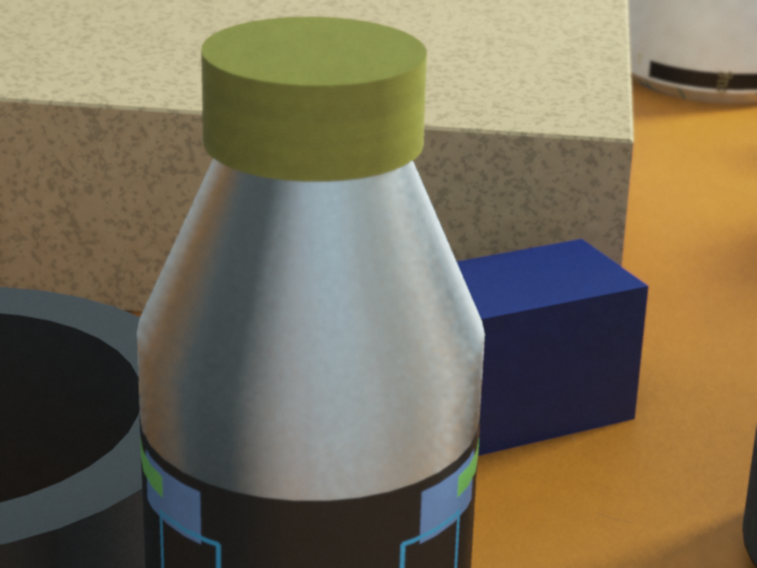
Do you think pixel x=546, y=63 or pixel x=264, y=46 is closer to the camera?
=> pixel x=264, y=46
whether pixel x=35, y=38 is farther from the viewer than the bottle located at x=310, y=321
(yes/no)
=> Yes
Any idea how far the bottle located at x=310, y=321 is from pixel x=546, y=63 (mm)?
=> 266
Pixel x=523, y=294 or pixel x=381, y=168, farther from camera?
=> pixel x=523, y=294
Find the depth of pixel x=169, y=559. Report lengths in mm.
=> 244
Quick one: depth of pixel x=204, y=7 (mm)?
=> 515
